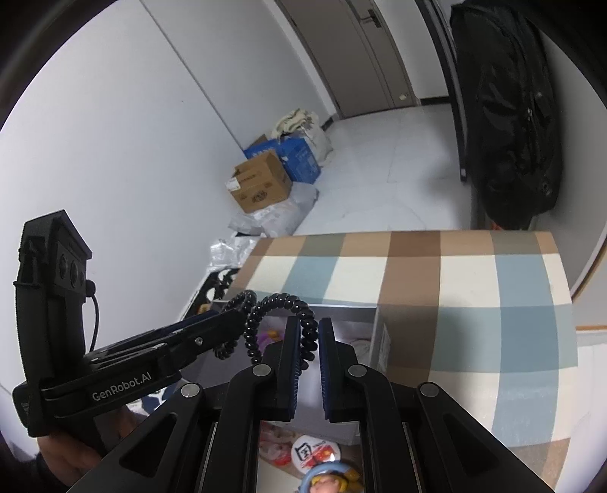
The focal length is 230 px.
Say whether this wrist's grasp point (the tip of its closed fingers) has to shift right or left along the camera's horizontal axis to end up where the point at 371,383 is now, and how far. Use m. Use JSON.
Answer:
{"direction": "right", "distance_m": 0.020}

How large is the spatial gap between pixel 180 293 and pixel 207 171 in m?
0.613

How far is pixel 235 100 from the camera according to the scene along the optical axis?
3.665ft

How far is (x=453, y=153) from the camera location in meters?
1.004

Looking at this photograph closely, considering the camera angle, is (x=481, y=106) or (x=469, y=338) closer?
(x=469, y=338)

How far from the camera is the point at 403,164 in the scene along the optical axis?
1.125m

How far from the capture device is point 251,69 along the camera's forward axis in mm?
1180

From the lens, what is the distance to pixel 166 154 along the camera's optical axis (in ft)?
2.733

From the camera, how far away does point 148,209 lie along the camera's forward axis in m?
0.802

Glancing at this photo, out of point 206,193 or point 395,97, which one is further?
point 395,97

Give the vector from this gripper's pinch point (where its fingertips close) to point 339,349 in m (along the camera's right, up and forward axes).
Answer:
(0.011, 0.001, -0.037)

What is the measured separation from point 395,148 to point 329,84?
1261 mm

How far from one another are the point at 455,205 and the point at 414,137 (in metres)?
0.790

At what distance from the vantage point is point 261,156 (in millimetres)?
1054

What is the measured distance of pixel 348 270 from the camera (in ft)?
0.898

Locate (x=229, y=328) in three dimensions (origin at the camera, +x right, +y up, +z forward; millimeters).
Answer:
(-52, -42, 140)

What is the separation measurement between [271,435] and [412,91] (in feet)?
8.085

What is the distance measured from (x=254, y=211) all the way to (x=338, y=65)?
1786mm

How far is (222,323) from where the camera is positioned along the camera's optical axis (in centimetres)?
13.7

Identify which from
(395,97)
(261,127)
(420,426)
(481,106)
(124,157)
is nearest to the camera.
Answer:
(420,426)

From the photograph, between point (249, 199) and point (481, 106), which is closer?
point (481, 106)

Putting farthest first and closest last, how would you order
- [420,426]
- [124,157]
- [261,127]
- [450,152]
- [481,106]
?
[261,127], [450,152], [124,157], [481,106], [420,426]

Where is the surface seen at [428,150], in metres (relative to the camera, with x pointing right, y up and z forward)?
(0.685, 0.653, 1.115)

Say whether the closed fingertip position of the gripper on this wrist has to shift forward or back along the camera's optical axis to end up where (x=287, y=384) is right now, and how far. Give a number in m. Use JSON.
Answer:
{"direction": "back", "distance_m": 0.056}

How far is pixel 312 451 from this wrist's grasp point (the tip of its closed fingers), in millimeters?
118

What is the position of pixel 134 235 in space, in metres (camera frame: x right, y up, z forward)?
(-0.721, 0.116, 0.758)

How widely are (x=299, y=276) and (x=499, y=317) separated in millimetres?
236
